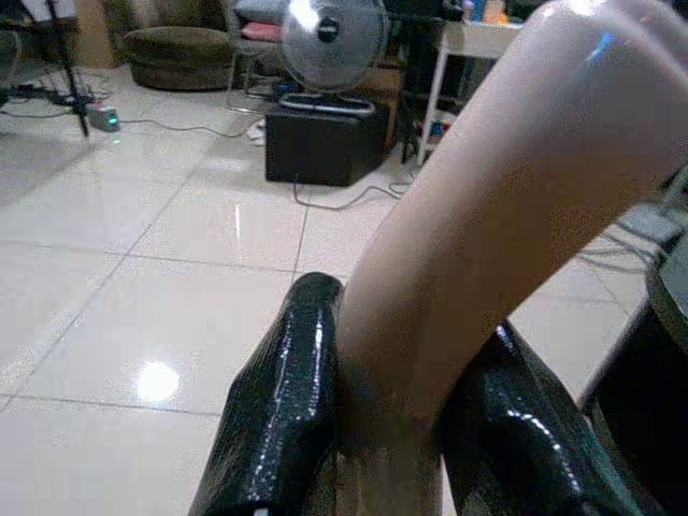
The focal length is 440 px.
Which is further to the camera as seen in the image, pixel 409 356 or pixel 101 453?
pixel 101 453

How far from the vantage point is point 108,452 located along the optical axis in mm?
789

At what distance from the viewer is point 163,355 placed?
38.29 inches

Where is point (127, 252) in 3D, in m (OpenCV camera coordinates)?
(-0.625, -0.002, 1.264)

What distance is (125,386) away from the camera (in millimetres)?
899

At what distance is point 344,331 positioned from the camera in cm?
6.7

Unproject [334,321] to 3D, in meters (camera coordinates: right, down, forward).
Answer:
(-0.001, 0.011, 0.072)

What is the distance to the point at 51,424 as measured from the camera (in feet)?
2.696

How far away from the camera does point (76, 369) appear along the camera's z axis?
0.921 metres

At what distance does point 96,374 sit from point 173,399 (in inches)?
7.15

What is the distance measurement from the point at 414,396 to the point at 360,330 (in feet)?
0.042

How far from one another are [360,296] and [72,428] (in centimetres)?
96.5

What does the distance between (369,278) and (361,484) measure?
0.131ft

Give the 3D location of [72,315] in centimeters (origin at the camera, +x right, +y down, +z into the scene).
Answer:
(-64.7, 15.0, 104.3)

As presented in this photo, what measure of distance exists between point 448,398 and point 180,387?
95.0cm

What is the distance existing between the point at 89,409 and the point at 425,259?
99.0cm

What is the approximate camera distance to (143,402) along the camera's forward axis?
0.874 m

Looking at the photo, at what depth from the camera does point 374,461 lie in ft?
0.243

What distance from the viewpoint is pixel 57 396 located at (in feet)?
2.845

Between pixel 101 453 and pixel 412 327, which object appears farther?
pixel 101 453
